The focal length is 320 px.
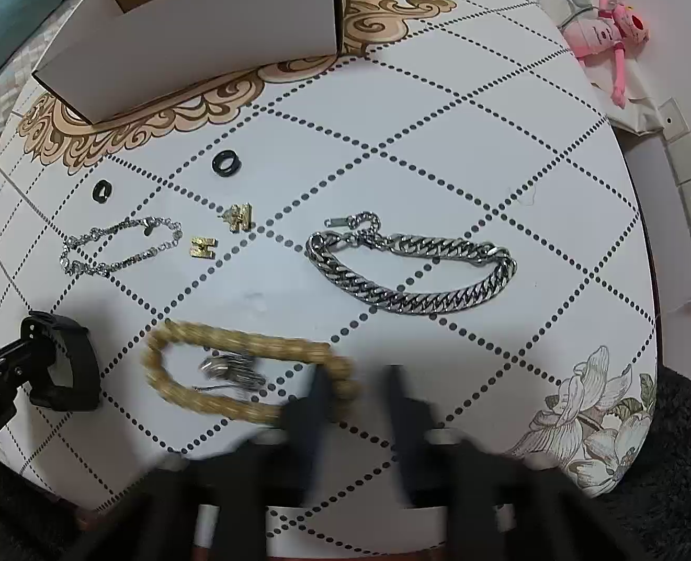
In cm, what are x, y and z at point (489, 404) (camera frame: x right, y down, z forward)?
(6.2, 5.3, 12.2)

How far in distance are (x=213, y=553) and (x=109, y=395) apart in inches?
5.11

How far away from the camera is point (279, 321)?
0.130 m

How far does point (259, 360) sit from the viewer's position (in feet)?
0.421

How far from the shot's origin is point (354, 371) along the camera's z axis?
126mm

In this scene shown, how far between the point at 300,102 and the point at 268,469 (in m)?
0.158

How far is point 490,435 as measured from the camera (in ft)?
0.394

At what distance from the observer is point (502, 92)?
145 mm

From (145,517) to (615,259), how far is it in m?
0.220

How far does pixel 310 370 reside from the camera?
4.68 inches

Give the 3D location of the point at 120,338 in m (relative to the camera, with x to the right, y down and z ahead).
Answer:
(-0.113, 0.028, 0.131)

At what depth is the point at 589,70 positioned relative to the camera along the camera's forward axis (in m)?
0.148

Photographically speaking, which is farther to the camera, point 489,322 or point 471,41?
point 471,41

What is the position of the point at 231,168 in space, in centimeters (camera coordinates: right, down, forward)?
(-5.4, -5.3, 14.0)

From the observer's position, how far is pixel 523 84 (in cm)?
14.6

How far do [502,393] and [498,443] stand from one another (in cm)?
2.3

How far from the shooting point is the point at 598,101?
14.4 centimetres

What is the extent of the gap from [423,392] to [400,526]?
68 mm

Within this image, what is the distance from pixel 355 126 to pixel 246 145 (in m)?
0.054
